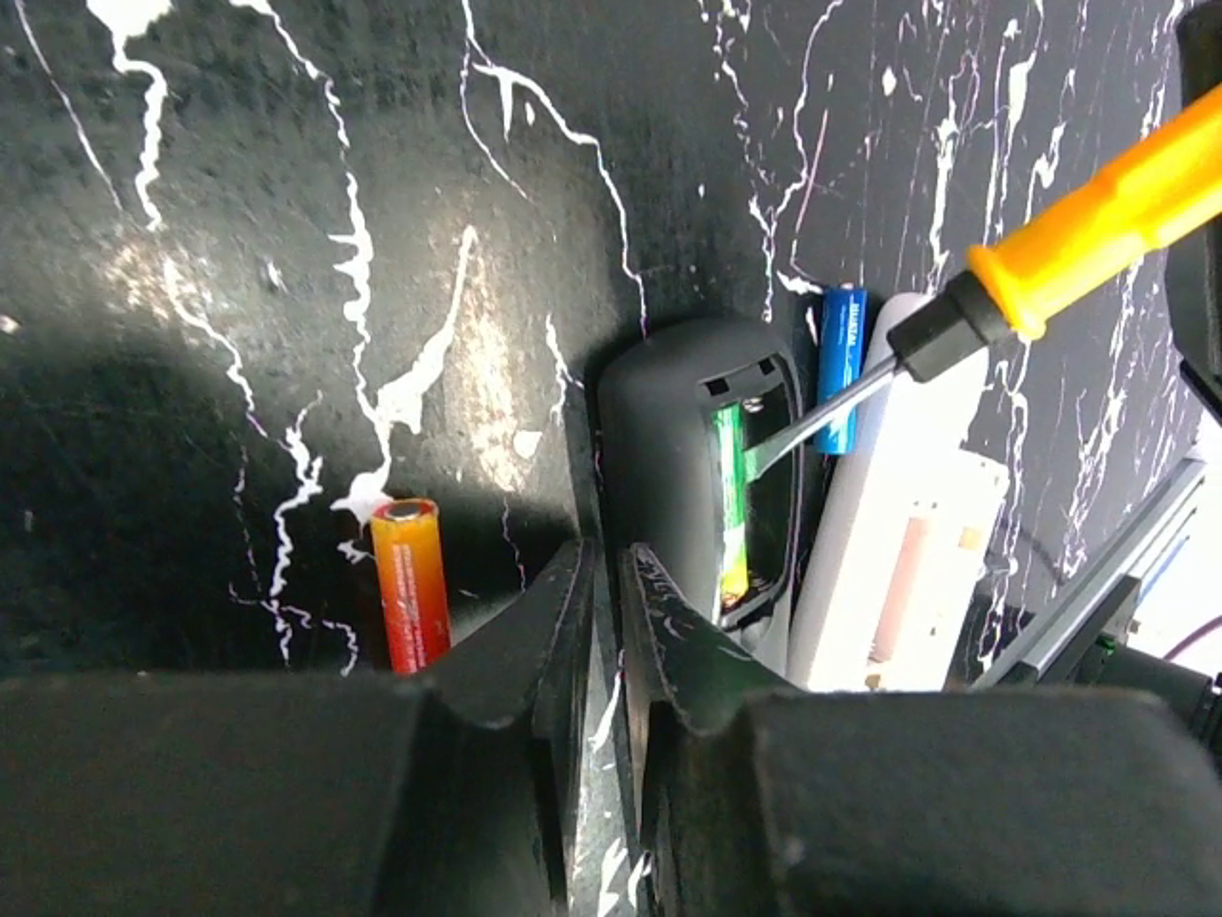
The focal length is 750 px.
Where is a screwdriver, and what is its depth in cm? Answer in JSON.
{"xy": [1156, 191], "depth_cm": 11.1}
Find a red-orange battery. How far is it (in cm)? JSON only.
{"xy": [413, 606], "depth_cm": 11.8}
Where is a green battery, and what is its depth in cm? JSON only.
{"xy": [728, 421], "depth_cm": 14.3}
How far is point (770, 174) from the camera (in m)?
0.166
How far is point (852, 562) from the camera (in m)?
0.202
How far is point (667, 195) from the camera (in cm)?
14.6
